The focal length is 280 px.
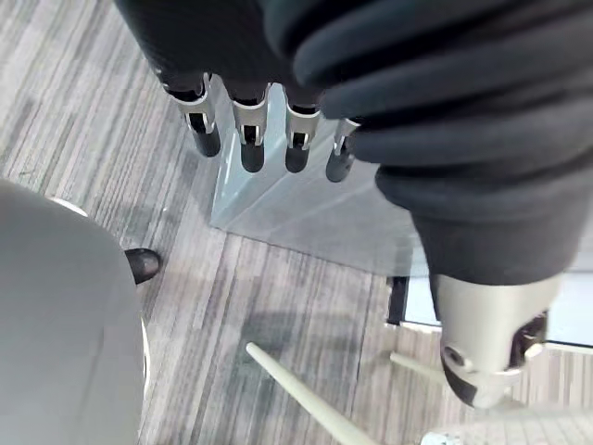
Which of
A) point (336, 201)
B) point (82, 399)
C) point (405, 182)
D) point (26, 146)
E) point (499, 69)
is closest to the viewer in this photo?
point (499, 69)

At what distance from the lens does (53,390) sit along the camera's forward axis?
0.396 feet

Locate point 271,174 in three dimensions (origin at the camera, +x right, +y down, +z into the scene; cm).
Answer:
(-3.4, -6.2, 30.6)

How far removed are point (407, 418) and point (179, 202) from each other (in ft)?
2.642

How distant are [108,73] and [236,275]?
1.625 feet

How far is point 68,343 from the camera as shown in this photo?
0.131 metres

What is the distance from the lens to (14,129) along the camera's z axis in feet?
1.639

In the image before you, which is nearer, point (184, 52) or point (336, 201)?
point (184, 52)

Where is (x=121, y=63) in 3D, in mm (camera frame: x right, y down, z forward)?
(-381, -354, 590)

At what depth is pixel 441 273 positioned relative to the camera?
0.075 m

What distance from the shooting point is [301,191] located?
336 mm

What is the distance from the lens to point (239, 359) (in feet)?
2.001

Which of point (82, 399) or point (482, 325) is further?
point (82, 399)

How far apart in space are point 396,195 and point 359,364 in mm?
764

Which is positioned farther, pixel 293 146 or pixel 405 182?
pixel 293 146

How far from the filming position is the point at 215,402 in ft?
1.895

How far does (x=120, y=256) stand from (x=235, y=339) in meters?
0.476

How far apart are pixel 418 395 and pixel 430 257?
2.920 feet

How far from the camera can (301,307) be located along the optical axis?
2.260ft

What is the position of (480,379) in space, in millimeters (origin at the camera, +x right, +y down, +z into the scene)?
(56, 46, 88)

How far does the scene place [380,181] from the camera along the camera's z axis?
0.070 m

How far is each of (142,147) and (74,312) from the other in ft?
1.771

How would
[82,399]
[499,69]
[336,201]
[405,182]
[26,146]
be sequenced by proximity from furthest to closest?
[26,146], [336,201], [82,399], [405,182], [499,69]
